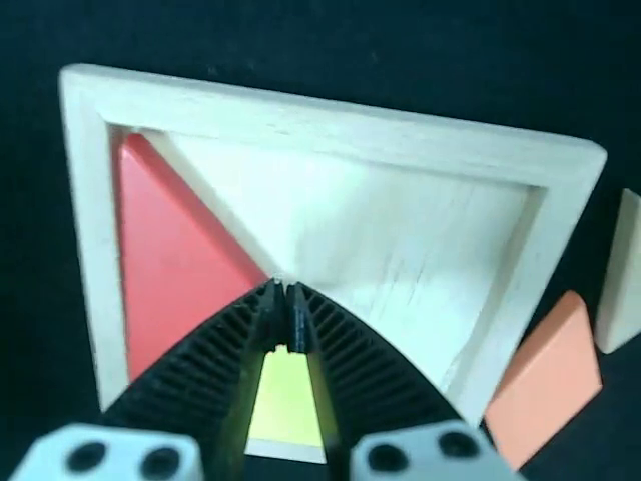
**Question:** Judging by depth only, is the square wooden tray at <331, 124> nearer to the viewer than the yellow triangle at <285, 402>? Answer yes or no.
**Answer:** Yes.

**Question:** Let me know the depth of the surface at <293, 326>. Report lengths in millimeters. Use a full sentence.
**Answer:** Looking through the camera, the surface at <293, 326> is about 116 mm away.

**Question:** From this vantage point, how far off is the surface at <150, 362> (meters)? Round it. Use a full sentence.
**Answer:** The distance between the lens and the surface at <150, 362> is 0.14 m.

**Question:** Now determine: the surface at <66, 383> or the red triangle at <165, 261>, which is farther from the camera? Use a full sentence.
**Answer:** Comparing the surface at <66, 383> with the red triangle at <165, 261>, the object at greater depth is the surface at <66, 383>.

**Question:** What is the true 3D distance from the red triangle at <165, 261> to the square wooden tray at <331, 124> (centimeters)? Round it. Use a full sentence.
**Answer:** The distance from the red triangle at <165, 261> to the square wooden tray at <331, 124> is 6 cm.

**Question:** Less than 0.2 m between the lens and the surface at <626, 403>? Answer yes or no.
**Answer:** Yes.

